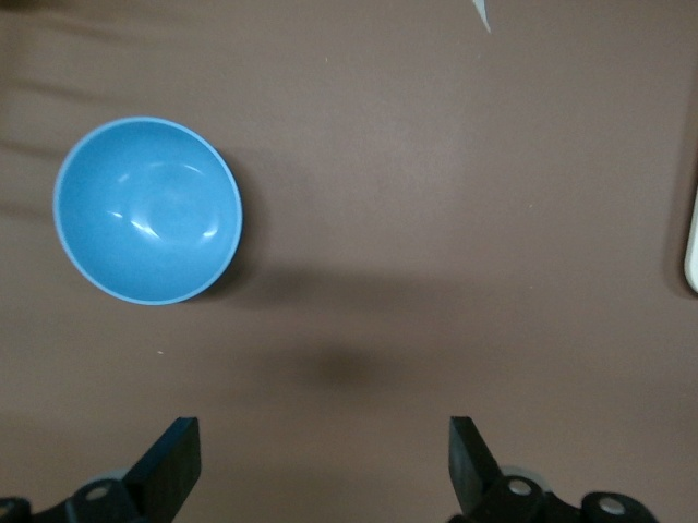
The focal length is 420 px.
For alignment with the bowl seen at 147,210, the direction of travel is left.
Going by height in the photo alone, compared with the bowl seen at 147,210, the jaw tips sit lower.
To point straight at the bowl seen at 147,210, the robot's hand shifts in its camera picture up.
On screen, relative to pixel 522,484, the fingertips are higher.
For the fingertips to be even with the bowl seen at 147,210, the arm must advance 184 mm.
